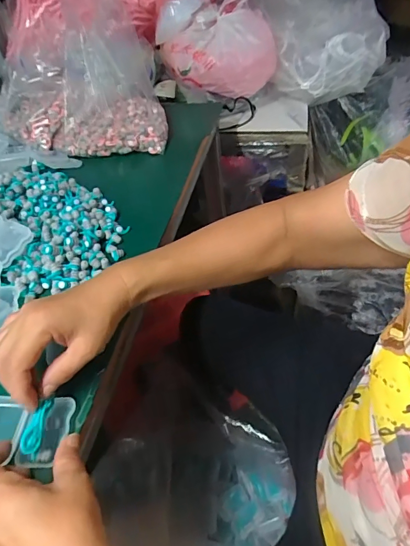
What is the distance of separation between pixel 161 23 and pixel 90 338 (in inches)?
31.57

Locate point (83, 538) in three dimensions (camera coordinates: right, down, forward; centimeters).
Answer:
(-7.1, 15.5, 23.8)

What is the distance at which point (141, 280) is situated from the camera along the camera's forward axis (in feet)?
1.147

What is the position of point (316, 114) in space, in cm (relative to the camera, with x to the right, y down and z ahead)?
(26.6, -37.9, 90.1)

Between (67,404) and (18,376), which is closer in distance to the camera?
(18,376)

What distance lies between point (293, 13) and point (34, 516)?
3.301ft

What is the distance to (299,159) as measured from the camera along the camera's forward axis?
870 mm

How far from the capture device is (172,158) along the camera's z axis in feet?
2.243

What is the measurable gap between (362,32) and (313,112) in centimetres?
20.9

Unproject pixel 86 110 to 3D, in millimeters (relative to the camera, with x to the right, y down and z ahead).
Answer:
(-207, -285, 673)

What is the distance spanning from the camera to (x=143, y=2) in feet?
2.698

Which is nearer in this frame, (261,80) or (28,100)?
(28,100)

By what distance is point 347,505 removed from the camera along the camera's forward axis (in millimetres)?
334

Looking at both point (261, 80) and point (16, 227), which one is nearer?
point (16, 227)

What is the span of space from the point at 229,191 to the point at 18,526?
0.810 meters

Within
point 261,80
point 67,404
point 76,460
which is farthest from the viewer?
point 261,80

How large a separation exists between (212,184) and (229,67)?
258 millimetres

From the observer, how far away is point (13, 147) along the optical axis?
0.681m

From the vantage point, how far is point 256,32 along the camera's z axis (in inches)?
31.19

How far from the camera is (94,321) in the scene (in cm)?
32.3

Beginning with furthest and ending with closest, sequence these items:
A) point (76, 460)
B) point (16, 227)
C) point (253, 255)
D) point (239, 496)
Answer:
1. point (239, 496)
2. point (16, 227)
3. point (253, 255)
4. point (76, 460)

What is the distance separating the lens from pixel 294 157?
0.870m

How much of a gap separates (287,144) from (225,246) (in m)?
0.565
